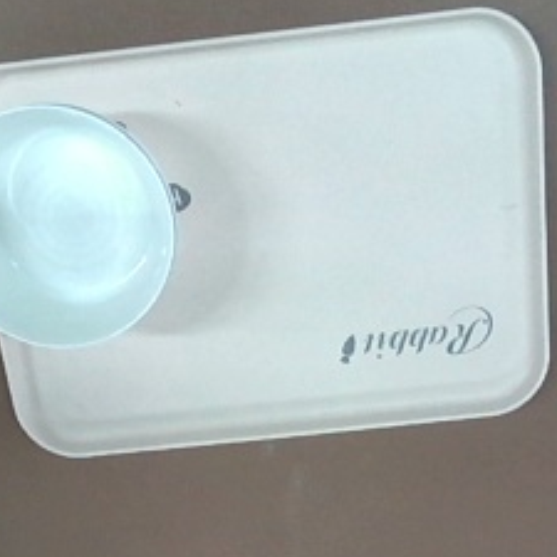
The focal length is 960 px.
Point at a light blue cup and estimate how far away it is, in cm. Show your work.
Position in the image: (50, 201)
Edge pixels: (53, 105), (53, 347)
Size in pixels = 347 - 105 = 242 px
Physical size ≈ 12.1 cm
Depth = focal length × physical size / size in pixels = 960 × 12.1 / 242 = 48.0 cm
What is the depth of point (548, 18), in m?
0.49
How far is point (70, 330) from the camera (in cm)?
50.1
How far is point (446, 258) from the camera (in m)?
0.53
